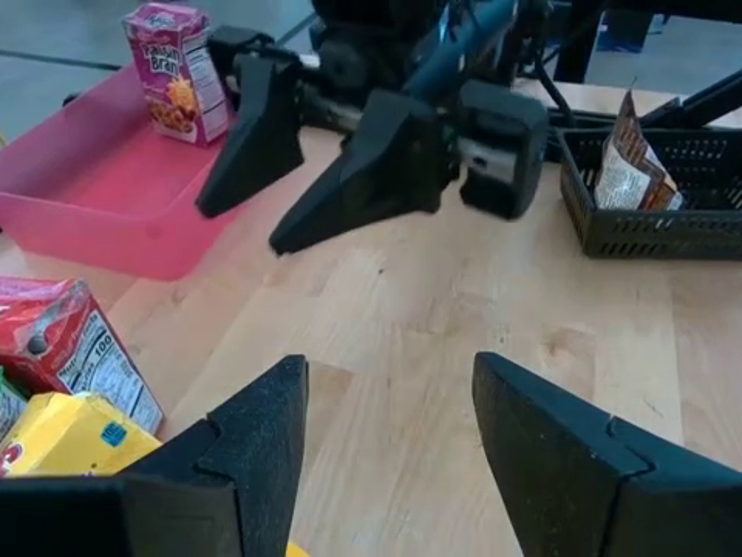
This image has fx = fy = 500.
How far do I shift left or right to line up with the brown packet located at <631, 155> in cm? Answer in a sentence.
Taken left-right from the claw, the brown packet located at <631, 155> is located 19.2 centimeters right.

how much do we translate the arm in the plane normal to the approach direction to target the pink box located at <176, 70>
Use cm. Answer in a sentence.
Aligning the claw with the pink box located at <176, 70> in the gripper frame takes 16.5 centimeters left and 8.4 centimeters up.

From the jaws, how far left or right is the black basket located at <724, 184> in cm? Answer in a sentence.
Measured sideways from the fingers, the position of the black basket located at <724, 184> is 30.7 centimeters right.

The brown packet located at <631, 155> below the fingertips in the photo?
No.

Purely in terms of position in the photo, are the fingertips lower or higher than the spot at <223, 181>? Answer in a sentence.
The fingertips are lower in the photo.

